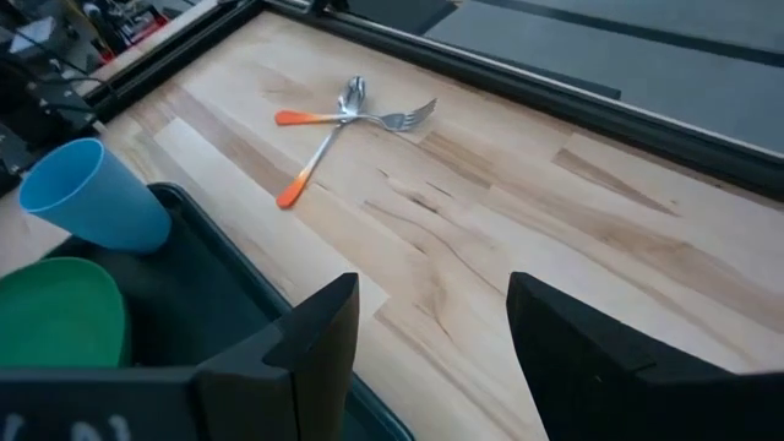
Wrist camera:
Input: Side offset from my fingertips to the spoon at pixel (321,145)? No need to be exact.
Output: 9 cm left
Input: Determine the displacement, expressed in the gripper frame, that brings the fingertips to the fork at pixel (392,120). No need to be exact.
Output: 2 cm left, 1 cm up, 34 cm forward
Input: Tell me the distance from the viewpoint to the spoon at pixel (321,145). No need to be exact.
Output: 43 cm
